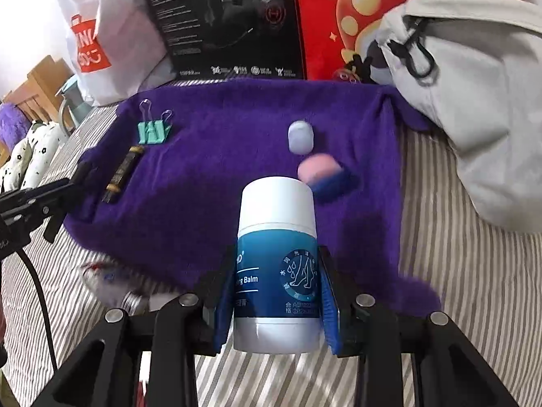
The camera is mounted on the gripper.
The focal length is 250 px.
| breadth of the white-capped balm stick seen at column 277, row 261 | 3 cm |
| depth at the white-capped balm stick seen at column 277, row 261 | 9 cm |
